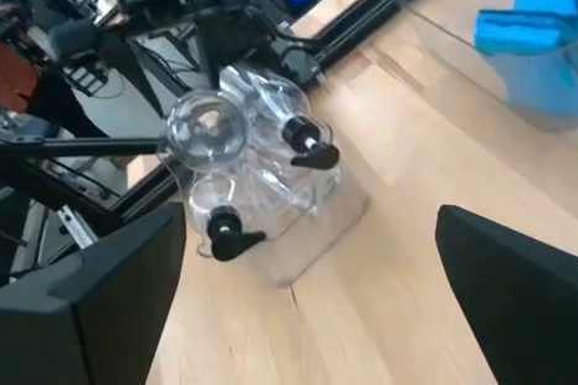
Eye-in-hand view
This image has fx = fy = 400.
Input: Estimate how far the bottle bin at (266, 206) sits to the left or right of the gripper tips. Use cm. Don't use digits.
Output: left two centimetres
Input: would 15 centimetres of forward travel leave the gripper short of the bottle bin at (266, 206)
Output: yes
